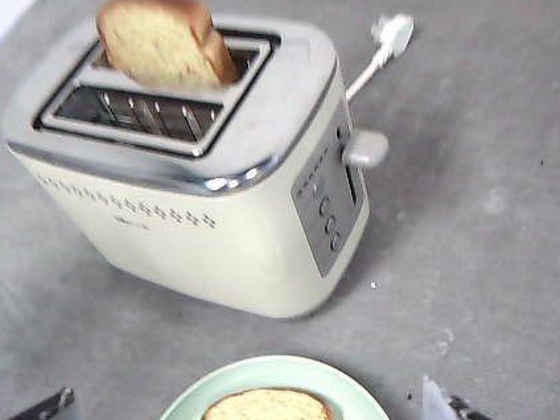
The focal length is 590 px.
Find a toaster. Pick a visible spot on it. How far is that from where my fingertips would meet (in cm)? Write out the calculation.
Where the fingertips would meet: pixel (254, 405), depth ≈ 13.4 cm
Toaster: pixel (225, 196), depth ≈ 36.5 cm
Forward = object depth - fingertip depth = 36.5 - 13.4 = 23.1 cm
Right of the fingertips ≈ -1.8 cm
Down from the fingertips ≈ -8.4 cm
Straight-line distance = sqrt(forward^2 + right^2 + down^2) = sqrt(23.1^2 + (-1.8)^2 + (-8.4)^2) = 24.6 cm
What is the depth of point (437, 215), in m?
0.520
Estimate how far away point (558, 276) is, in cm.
45.7
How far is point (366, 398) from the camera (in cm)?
42.3
